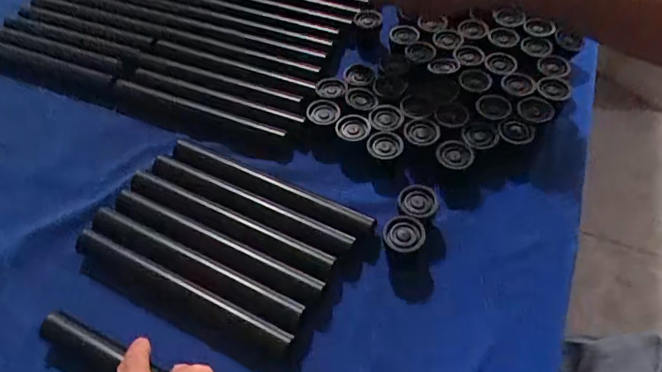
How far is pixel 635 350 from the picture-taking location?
469 mm

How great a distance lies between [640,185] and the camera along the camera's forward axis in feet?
4.627

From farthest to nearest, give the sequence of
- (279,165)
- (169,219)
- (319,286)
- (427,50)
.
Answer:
(427,50) > (279,165) > (169,219) > (319,286)

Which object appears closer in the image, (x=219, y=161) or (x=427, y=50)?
(x=219, y=161)

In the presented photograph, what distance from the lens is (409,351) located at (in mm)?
393

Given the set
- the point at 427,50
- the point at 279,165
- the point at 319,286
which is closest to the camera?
the point at 319,286

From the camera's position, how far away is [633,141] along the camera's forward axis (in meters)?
1.399

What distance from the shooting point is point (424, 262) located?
1.371 feet

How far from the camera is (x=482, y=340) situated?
392 mm

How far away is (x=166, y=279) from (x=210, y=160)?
0.126 meters

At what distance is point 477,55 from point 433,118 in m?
0.116

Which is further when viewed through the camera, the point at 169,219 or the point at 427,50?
the point at 427,50

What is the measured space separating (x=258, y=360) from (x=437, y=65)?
0.356 m

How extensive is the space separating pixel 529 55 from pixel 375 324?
1.181ft

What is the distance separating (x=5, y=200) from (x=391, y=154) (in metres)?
0.385

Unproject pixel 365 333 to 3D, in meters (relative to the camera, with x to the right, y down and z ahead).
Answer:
(0.028, 0.121, 0.400)

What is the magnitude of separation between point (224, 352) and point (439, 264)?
0.191 metres

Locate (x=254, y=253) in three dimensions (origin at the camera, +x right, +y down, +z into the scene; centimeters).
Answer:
(-6.6, 5.9, 42.6)

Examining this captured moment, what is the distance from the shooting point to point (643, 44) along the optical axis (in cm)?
45.6

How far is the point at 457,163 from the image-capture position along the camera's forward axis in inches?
18.20

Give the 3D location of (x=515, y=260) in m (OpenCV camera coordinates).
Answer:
(0.161, 0.065, 0.429)

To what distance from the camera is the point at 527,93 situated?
0.511m

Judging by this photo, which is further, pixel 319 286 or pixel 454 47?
pixel 454 47
